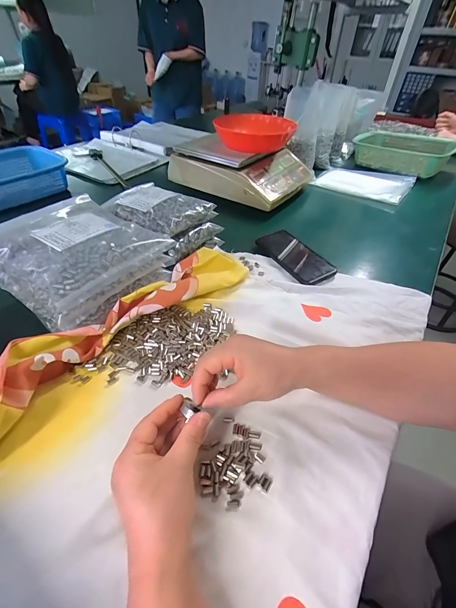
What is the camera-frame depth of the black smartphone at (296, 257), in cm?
55.2
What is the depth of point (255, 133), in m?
0.717
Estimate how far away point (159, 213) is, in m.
0.499
